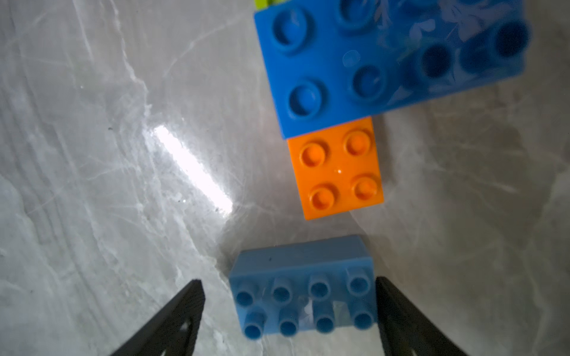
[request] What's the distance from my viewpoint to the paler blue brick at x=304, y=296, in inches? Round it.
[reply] ~3 in
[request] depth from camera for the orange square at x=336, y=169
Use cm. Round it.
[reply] ~8 cm
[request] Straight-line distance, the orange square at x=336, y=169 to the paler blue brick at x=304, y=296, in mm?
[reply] ~53 mm
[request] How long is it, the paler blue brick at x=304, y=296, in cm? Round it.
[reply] ~6 cm
